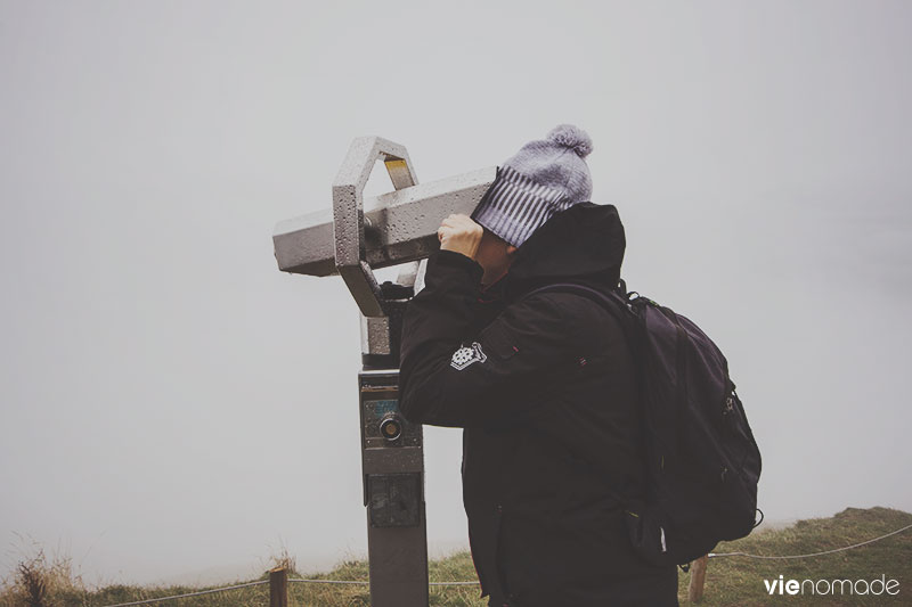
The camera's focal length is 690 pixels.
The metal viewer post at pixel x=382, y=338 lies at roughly 142.2 centimeters from the camera.
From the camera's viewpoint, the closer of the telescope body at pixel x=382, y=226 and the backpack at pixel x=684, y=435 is the backpack.
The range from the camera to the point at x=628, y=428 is 104.6 centimeters.
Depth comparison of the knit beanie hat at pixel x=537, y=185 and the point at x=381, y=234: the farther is the point at x=381, y=234.
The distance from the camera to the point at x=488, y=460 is 111.4 centimeters.
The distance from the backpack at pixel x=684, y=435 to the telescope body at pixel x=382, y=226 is 64.6 centimeters.
